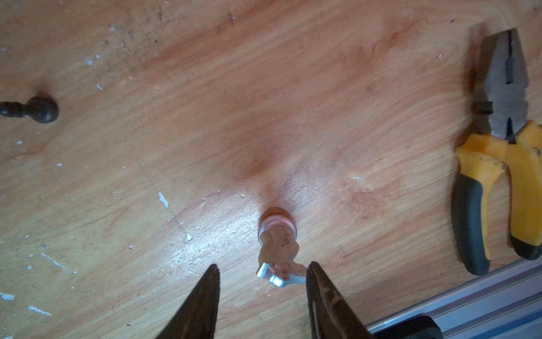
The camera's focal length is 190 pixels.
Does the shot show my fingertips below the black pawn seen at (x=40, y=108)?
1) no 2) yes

2) yes

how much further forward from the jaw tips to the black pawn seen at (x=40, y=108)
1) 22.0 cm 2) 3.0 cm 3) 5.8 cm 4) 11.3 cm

3) 5.8 cm

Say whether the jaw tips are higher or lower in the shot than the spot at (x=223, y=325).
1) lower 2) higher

2) higher

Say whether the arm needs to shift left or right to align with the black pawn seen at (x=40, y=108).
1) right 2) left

2) left

